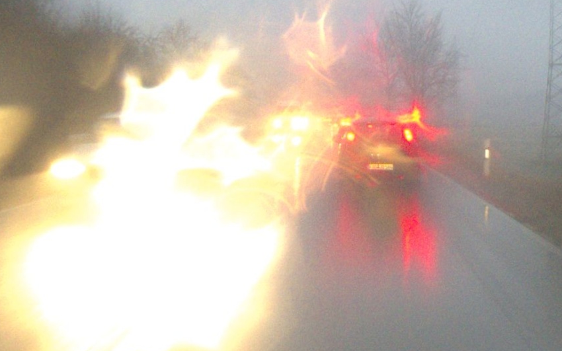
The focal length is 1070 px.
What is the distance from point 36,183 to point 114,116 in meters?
7.04

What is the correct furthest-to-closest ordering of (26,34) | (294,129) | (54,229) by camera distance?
(294,129)
(26,34)
(54,229)

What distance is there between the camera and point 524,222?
1532cm

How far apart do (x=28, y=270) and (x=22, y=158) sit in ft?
74.6

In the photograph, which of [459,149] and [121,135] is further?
[459,149]

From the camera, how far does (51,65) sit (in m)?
37.2

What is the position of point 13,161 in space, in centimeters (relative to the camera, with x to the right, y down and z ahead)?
(-748, -40, 3101)

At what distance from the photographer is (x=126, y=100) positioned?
16.9 m

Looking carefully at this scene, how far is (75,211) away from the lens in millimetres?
16826

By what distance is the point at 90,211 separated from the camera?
55.1 feet

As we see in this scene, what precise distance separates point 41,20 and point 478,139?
16982 mm

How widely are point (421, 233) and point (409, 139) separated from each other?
67.9 inches

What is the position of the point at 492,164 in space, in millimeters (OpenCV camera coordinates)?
(4915, -227, 24481)

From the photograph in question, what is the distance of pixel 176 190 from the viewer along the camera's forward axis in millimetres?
17080

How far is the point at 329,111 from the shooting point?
44487mm

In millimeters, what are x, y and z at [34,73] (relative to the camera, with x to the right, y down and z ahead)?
(-8160, -3259, 36416)

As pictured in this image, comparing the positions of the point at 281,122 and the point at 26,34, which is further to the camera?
the point at 281,122

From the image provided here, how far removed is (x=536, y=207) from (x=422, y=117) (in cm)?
390

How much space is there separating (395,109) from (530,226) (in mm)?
6382

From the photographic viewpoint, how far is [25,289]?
9543mm

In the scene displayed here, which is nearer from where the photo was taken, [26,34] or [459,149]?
[459,149]

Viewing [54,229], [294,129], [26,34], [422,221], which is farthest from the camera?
[294,129]

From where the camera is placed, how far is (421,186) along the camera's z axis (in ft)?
66.1
